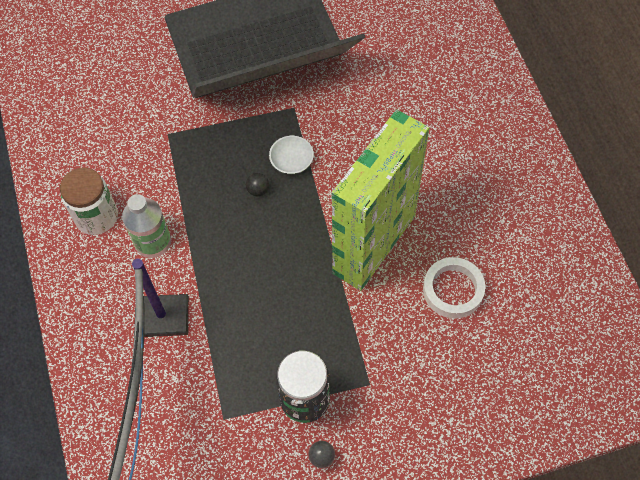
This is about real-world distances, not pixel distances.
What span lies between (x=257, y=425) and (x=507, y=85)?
0.81m

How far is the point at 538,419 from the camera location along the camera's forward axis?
1.48 meters

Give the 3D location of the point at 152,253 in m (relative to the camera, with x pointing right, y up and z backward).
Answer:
(-0.295, -0.024, -1.607)

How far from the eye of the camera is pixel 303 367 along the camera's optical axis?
4.551ft

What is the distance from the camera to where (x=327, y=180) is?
1.69m

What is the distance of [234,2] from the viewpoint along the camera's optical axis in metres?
1.86

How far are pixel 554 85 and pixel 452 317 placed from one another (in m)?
1.26

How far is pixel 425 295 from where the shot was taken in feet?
5.14

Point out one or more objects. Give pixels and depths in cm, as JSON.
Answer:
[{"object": "laptop", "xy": [251, 40], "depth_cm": 181.7}, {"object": "jar", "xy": [303, 386], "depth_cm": 137.4}]

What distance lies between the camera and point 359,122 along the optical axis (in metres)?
1.74

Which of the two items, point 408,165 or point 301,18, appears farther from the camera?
point 301,18

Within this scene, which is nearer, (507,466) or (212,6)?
(507,466)

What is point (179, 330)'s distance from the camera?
5.069 feet

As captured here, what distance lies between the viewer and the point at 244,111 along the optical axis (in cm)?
175.8

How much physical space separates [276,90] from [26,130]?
48.5 cm

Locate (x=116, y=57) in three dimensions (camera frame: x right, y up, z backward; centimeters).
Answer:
(-40.6, 36.4, -182.0)

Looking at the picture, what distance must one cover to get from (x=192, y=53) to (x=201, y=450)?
786 mm

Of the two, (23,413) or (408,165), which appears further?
(23,413)
